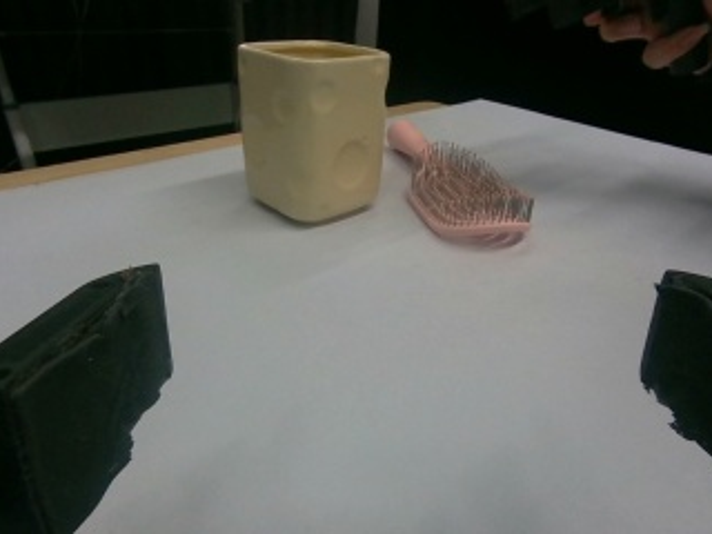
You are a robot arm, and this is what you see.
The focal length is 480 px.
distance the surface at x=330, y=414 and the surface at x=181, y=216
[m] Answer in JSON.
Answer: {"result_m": 0.210}
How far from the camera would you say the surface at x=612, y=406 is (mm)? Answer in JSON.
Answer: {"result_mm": 210}
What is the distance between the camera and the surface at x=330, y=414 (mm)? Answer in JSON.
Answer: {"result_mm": 197}
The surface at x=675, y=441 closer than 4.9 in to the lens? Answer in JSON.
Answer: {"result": false}
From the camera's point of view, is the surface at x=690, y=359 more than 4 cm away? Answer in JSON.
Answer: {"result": true}
